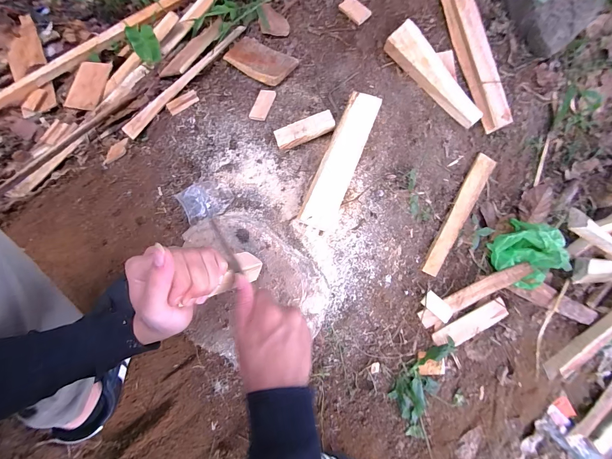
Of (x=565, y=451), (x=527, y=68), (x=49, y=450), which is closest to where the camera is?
(x=49, y=450)

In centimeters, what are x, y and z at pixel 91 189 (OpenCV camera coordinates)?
(-46.1, -8.7, 59.9)

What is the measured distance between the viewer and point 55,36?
91.9 centimetres

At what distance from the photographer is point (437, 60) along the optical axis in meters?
0.566

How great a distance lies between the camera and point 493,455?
0.672 meters

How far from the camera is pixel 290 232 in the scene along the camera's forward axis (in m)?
0.539

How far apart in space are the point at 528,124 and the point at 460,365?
57.1cm

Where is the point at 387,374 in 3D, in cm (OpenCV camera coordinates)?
(17.4, 31.1, 59.7)

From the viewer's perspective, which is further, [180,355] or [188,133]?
[188,133]

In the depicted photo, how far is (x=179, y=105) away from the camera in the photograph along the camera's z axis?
629mm

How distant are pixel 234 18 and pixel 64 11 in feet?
2.459

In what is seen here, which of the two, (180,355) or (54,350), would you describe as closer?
(54,350)

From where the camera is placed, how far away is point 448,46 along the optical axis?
1.967 feet

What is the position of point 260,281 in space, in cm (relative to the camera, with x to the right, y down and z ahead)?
(-6.2, 7.0, 37.9)

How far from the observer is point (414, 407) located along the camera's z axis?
60.9 centimetres

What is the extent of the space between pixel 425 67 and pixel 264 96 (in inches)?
13.36

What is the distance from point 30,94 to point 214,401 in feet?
3.338

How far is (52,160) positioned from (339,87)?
29.62 inches

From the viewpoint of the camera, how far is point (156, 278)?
0.771 ft

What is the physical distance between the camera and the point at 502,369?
0.673 metres

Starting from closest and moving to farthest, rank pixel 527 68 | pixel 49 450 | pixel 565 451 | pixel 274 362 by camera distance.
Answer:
1. pixel 274 362
2. pixel 49 450
3. pixel 527 68
4. pixel 565 451

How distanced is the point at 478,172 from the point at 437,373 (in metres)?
0.459
